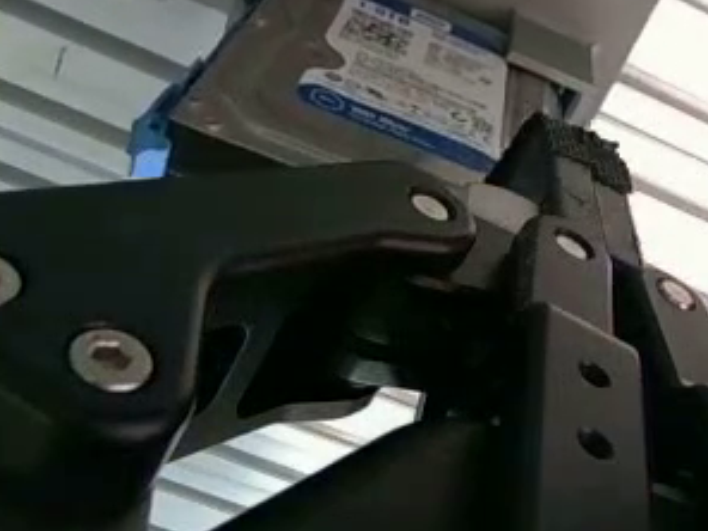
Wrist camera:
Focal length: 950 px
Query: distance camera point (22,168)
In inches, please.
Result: Approximately 17.3 inches.
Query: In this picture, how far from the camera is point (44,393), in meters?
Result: Approximately 0.071 meters.
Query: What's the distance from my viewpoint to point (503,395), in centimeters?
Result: Approximately 9.4 centimeters.
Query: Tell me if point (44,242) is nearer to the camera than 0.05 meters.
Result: No.
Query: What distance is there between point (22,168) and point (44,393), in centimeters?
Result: Approximately 39.2 centimeters.
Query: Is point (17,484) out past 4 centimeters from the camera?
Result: Yes.
